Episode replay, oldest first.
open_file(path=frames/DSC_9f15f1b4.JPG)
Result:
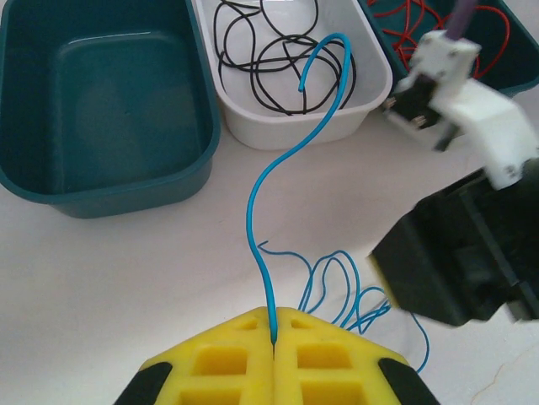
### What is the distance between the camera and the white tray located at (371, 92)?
About 320 mm from the camera.

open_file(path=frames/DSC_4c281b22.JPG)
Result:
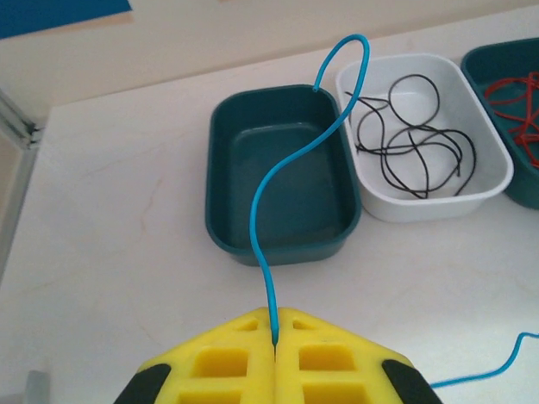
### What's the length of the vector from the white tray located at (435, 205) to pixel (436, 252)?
Best guess: 63 mm.

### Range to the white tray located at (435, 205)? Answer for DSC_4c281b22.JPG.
Maybe 345 mm.

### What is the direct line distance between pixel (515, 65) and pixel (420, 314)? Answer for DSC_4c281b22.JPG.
Estimated: 392 mm.

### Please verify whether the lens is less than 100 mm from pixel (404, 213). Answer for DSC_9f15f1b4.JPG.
No.

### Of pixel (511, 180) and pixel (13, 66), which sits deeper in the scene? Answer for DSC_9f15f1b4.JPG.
Pixel (13, 66), it's more distant.

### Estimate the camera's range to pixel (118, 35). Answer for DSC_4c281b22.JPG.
524 mm from the camera.

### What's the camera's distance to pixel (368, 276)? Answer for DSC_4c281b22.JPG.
370 mm, roughly.

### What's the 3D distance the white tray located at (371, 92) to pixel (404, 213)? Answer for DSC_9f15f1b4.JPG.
Estimated: 120 mm.

